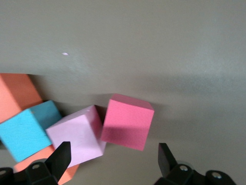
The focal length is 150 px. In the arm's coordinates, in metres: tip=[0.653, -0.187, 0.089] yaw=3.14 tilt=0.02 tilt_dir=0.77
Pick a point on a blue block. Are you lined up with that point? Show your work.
Blue block: at (25, 131)
Spot straight below the gripper: (117, 137)
Gap right in the image ≈ -0.127 m
Gap up in the image ≈ 0.010 m
Image right, in the arm's axes = (cos(yaw), sin(yaw)) = (cos(3.14), sin(3.14)) = (-1.000, 0.002)
Image up, in the arm's axes = (-sin(yaw), cos(yaw)) = (-0.002, -1.000)
Move = gap right × image right + gap up × image up = -0.127 × (-1.000, 0.002) + 0.010 × (-0.002, -1.000) = (0.127, -0.010) m
Goal = tip + move = (0.653, -0.187) + (0.127, -0.010) = (0.780, -0.197) m
Distance to move = √(0.127² + (-0.010)²) = 0.127 m
Lined up (within 0.02 m)? 0.127 ≥ 0.02, so no
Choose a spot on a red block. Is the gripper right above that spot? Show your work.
Red block: at (128, 121)
Spot straight below the gripper: (117, 137)
Gap right in the image ≈ 0.016 m
Gap up in the image ≈ 0.022 m
Image right, in the arm's axes = (cos(yaw), sin(yaw)) = (cos(3.14), sin(3.14)) = (-1.000, 0.002)
Image up, in the arm's axes = (-sin(yaw), cos(yaw)) = (-0.002, -1.000)
Move = gap right × image right + gap up × image up = 0.016 × (-1.000, 0.002) + 0.022 × (-0.002, -1.000) = (-0.016, -0.022) m
Goal = tip + move = (0.653, -0.187) + (-0.016, -0.022) = (0.637, -0.209) m
Distance to move = √((-0.016)² + (-0.022)²) = 0.027 m
Lined up (within 0.02 m)? 0.027 ≥ 0.02, so no
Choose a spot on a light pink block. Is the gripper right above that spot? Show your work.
Light pink block: at (77, 135)
Spot straight below the gripper: (117, 137)
Gap right in the image ≈ -0.055 m
Gap up in the image ≈ 0.004 m
Image right, in the arm's axes = (cos(yaw), sin(yaw)) = (cos(3.14), sin(3.14)) = (-1.000, 0.002)
Image up, in the arm's axes = (-sin(yaw), cos(yaw)) = (-0.002, -1.000)
Move = gap right × image right + gap up × image up = -0.055 × (-1.000, 0.002) + 0.004 × (-0.002, -1.000) = (0.055, -0.004) m
Goal = tip + move = (0.653, -0.187) + (0.055, -0.004) = (0.708, -0.191) m
Distance to move = √(0.055² + (-0.004)²) = 0.055 m
Lined up (within 0.02 m)? 0.055 ≥ 0.02, so no
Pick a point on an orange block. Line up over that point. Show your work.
Orange block: at (15, 94)
Spot straight below the gripper: (117, 137)
Gap right in the image ≈ -0.143 m
Gap up in the image ≈ 0.060 m
Image right, in the arm's axes = (cos(yaw), sin(yaw)) = (cos(3.14), sin(3.14)) = (-1.000, 0.002)
Image up, in the arm's axes = (-sin(yaw), cos(yaw)) = (-0.002, -1.000)
Move = gap right × image right + gap up × image up = -0.143 × (-1.000, 0.002) + 0.060 × (-0.002, -1.000) = (0.143, -0.060) m
Goal = tip + move = (0.653, -0.187) + (0.143, -0.060) = (0.796, -0.247) m
Distance to move = √(0.143² + (-0.060)²) = 0.155 m
Lined up before the move (within 0.02 m)? 0.155 ≥ 0.02, so no
